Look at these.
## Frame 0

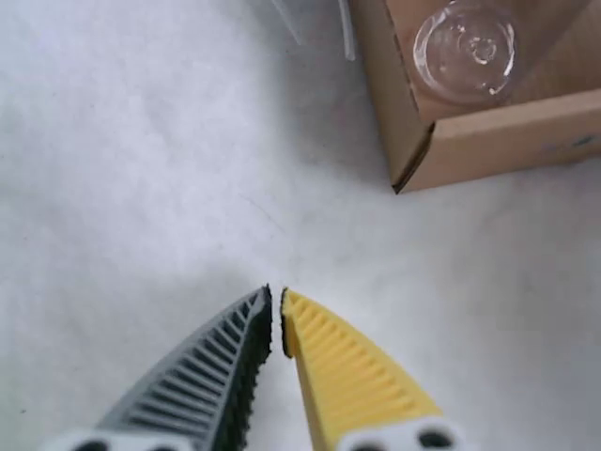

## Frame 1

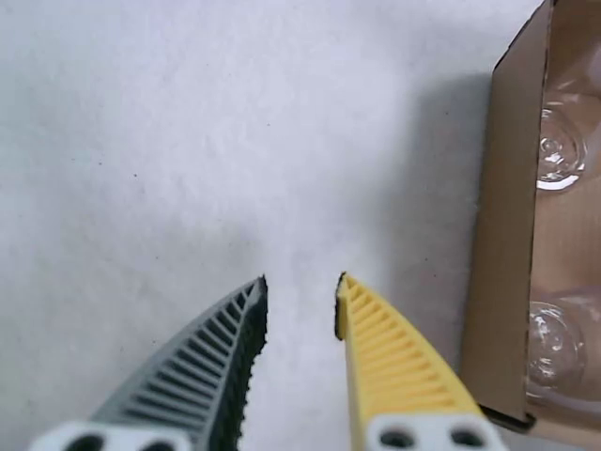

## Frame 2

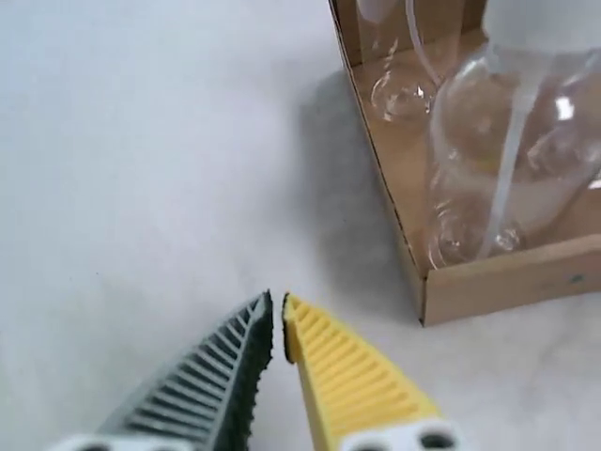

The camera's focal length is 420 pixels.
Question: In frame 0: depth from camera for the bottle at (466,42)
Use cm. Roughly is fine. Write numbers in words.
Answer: sixteen centimetres

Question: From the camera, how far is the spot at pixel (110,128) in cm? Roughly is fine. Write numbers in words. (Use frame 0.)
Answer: sixteen centimetres

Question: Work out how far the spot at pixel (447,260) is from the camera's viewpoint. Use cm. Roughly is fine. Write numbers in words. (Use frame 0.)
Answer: fifteen centimetres

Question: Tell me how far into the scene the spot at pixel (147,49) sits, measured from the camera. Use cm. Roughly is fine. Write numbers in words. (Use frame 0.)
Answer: seventeen centimetres

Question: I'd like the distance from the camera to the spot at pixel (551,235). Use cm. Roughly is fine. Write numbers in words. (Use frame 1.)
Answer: seventeen centimetres

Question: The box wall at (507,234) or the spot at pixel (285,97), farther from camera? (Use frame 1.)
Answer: the spot at pixel (285,97)

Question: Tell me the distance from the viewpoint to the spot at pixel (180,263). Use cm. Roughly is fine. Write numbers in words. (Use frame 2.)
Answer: twenty centimetres

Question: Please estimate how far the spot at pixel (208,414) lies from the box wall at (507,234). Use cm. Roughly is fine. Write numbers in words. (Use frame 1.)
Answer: eleven centimetres

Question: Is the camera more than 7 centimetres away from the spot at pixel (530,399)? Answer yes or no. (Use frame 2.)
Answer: yes

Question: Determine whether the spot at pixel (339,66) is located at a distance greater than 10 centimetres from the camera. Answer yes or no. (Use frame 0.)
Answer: yes

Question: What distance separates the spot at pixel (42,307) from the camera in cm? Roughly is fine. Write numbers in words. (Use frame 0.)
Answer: fifteen centimetres

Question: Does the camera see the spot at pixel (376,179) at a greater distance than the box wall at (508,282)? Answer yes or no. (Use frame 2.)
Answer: yes

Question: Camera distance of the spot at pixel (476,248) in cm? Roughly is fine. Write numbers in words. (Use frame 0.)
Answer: fifteen centimetres

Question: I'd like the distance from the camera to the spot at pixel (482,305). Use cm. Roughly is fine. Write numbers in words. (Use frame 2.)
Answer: fifteen centimetres

